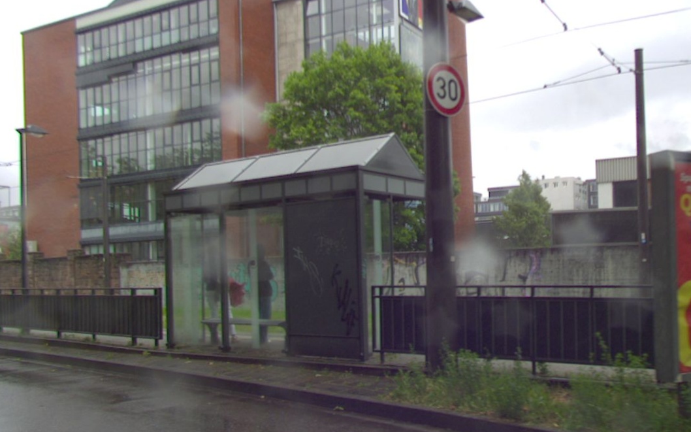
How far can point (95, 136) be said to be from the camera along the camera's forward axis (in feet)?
144

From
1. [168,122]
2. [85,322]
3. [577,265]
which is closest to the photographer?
[85,322]

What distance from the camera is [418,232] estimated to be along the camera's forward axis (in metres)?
31.5

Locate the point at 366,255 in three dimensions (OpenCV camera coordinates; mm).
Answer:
(289, 513, 8809)

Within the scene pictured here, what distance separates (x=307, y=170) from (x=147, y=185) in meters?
34.3

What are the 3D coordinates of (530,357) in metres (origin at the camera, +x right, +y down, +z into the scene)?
(2.10, 1.55, 7.13)

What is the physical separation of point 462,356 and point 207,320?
5919 millimetres

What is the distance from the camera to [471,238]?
42.8 metres

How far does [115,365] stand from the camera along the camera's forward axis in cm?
1094

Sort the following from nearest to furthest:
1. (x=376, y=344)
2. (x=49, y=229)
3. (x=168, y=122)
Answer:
1. (x=376, y=344)
2. (x=168, y=122)
3. (x=49, y=229)

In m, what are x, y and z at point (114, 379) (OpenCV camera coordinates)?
(-3.54, 2.49, 10.61)

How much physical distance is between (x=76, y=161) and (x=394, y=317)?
4127 cm

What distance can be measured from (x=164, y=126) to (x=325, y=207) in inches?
1318

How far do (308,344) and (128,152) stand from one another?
3617 centimetres

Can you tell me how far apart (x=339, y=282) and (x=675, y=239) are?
997 cm

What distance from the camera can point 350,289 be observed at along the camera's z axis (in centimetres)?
879

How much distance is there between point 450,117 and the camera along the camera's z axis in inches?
293

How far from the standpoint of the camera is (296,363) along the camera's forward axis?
358 inches

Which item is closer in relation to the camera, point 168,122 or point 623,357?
point 623,357

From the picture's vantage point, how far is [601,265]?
15.5m

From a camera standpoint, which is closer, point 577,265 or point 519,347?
point 519,347

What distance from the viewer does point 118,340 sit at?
13.2 metres
